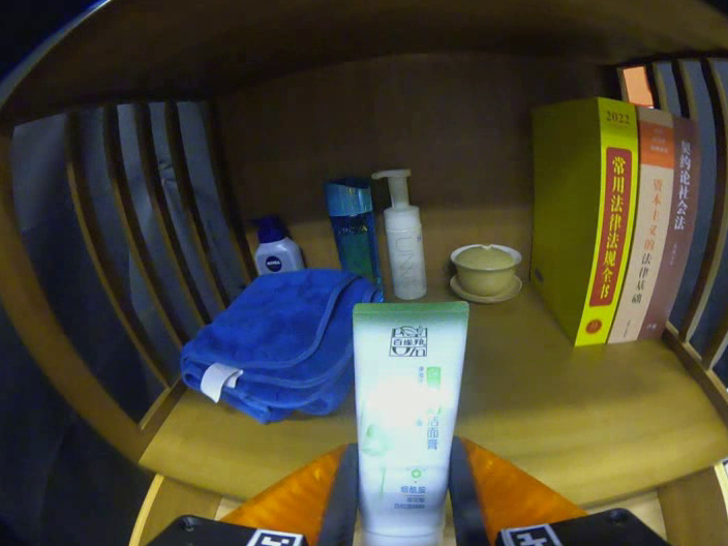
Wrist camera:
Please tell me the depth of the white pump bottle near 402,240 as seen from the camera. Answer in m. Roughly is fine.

roughly 0.43 metres

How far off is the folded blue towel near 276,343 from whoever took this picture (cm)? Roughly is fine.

roughly 30 centimetres

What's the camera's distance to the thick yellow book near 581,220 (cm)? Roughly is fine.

roughly 28 centimetres

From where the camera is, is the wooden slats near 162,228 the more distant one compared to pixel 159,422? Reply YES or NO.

YES

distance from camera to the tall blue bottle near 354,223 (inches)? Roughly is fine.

roughly 16 inches

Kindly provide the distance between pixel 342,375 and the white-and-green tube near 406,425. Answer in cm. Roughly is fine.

roughly 19 centimetres

